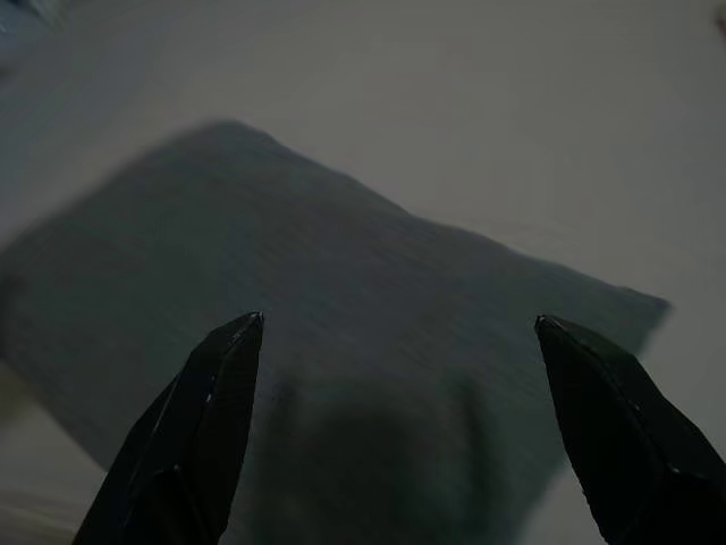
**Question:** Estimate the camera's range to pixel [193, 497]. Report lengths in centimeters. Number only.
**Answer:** 7

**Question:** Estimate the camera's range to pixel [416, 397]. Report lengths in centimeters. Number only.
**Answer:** 20

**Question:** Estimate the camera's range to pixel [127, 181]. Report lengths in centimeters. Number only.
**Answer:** 31

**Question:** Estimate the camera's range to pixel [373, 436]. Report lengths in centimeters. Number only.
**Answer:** 19

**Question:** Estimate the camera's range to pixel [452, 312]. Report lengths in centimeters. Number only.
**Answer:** 23

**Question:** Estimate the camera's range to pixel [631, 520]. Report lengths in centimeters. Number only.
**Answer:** 7

